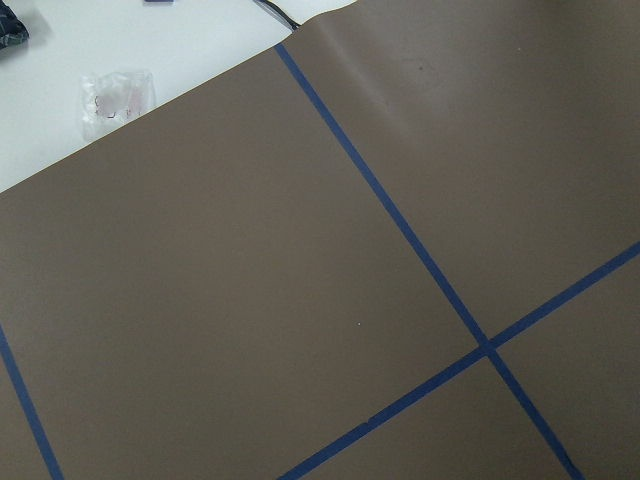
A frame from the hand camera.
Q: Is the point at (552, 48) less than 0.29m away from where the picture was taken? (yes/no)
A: No.
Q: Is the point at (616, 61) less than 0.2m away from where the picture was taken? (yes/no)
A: No.
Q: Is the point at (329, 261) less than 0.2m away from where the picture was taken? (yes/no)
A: No.
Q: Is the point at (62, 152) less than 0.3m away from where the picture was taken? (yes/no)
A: No.
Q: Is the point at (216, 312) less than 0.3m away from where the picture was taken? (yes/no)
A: No.
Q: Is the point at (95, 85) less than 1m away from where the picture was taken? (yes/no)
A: Yes.
